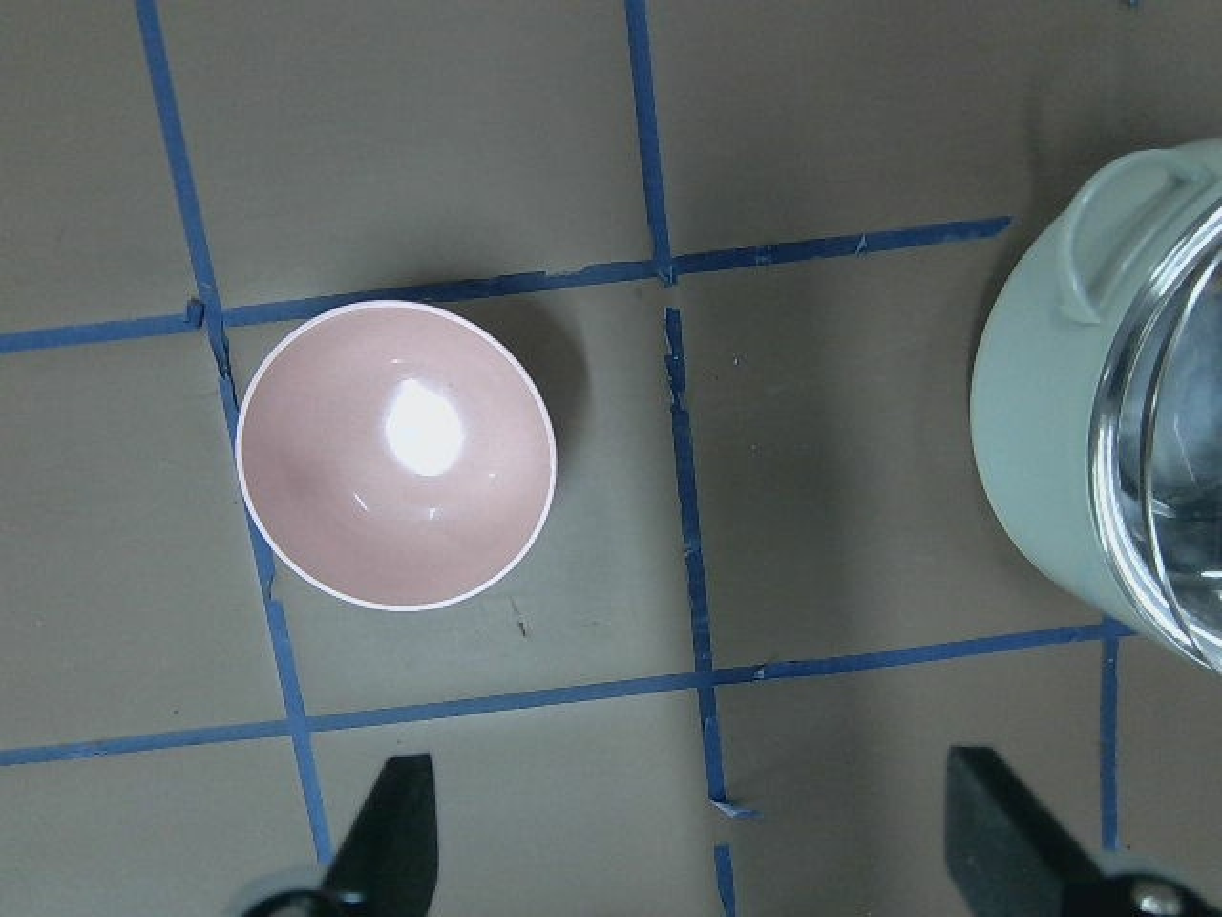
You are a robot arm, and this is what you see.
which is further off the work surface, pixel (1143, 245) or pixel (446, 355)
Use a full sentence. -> The one that's higher is pixel (1143, 245).
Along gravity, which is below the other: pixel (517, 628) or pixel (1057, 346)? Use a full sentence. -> Of pixel (517, 628) and pixel (1057, 346), pixel (517, 628) is lower.
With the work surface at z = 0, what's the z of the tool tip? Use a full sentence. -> The fingertips are 13.0 inches off the work surface.
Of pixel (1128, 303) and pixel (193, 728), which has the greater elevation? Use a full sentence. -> Of pixel (1128, 303) and pixel (193, 728), pixel (1128, 303) is higher.
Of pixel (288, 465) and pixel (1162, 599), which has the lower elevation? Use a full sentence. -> The one that's lower is pixel (288, 465).
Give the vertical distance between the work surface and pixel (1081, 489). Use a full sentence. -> Relative to the work surface, the height of pixel (1081, 489) is 4.8 inches.
